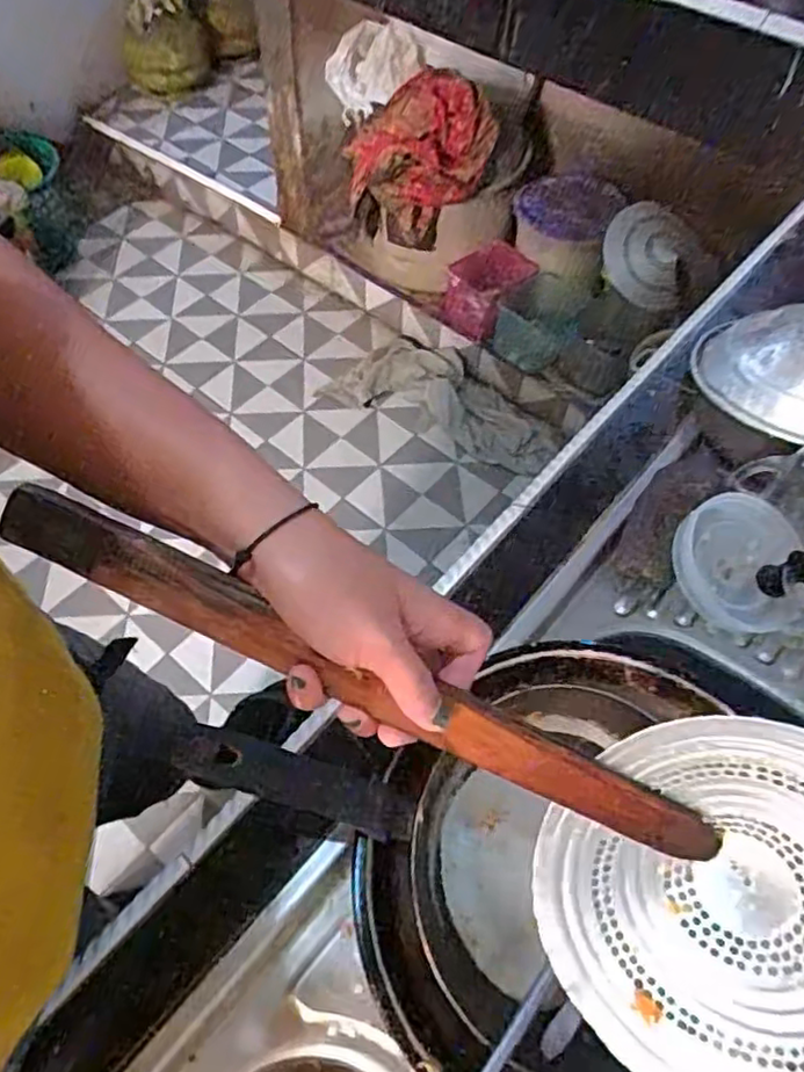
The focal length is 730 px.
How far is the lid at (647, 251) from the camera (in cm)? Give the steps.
Edges: (606, 228), (691, 285)
Real size ≈ 20.8 cm
Size in the image = √((691 − 606)² + (285 − 228)²) = 102 px
Depth = focal length × real size / size in the image = 730 × 20.8 / 102 = 148.9 cm
